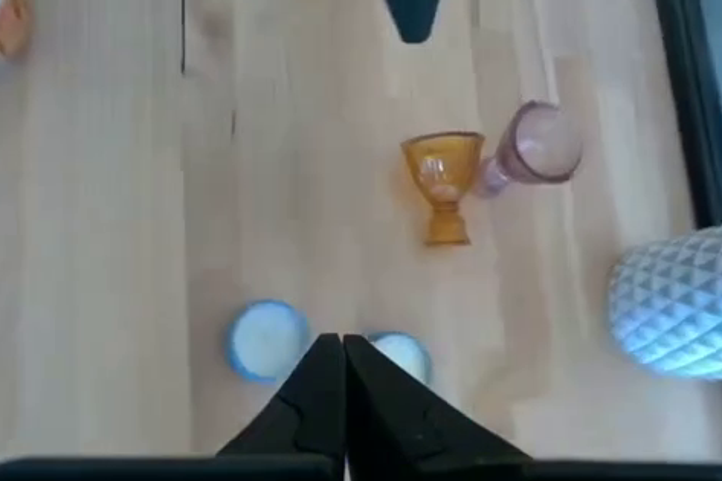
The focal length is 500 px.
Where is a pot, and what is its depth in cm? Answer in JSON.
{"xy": [696, 312], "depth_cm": 38.7}
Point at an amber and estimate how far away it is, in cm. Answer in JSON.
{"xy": [441, 184], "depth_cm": 41.2}
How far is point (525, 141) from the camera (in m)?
0.394
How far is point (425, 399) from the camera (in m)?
0.074
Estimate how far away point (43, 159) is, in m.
0.243
